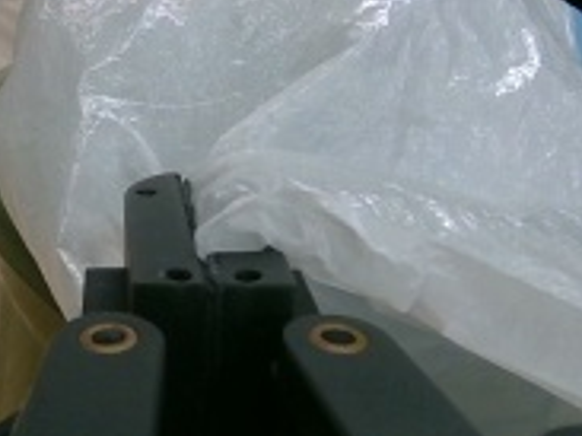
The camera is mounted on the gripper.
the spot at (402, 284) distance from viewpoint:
11.8 cm
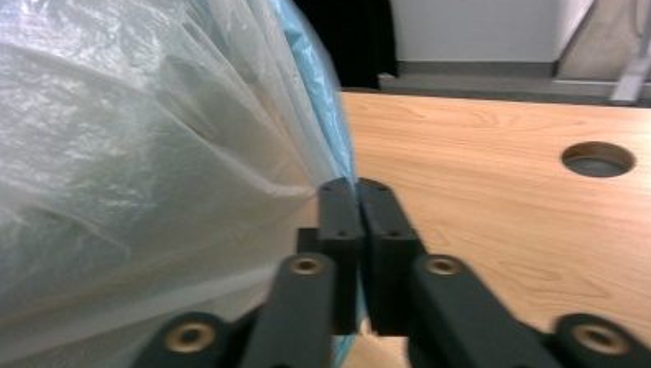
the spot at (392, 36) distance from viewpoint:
180.3 cm
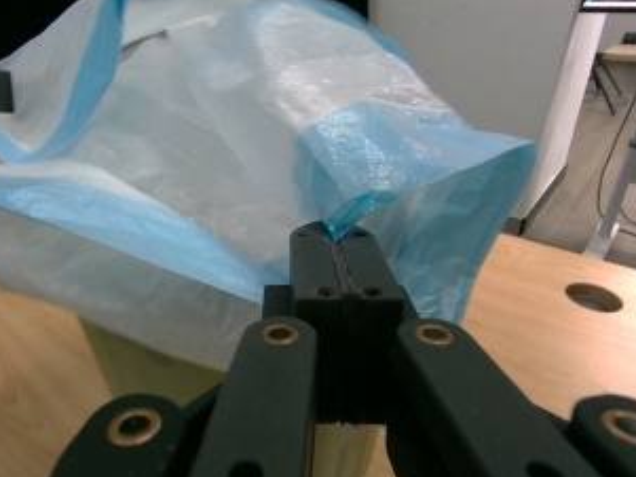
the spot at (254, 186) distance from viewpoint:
15.4 cm
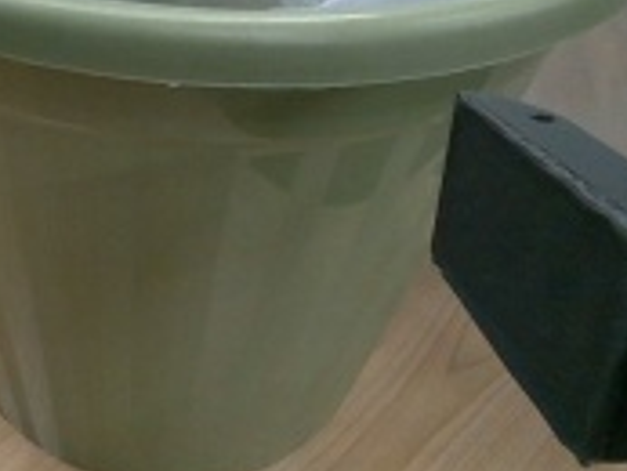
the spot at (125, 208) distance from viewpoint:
15.4 cm
